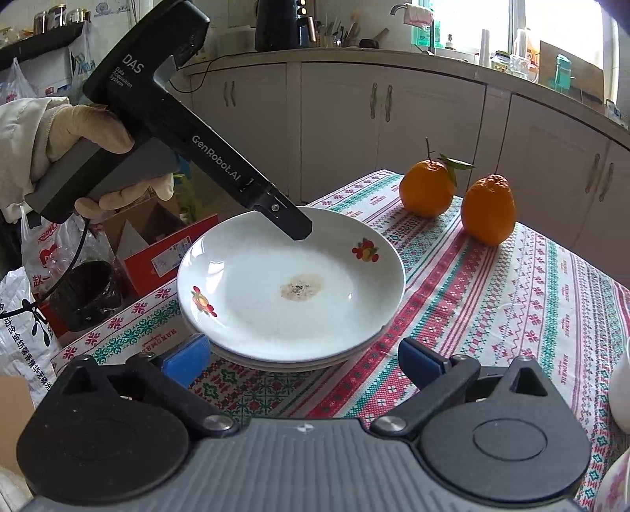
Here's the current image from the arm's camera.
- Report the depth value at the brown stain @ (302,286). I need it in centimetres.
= 25.3
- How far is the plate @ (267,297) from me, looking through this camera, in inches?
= 9.5
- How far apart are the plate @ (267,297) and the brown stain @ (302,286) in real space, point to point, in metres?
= 0.032
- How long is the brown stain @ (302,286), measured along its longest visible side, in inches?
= 1.5
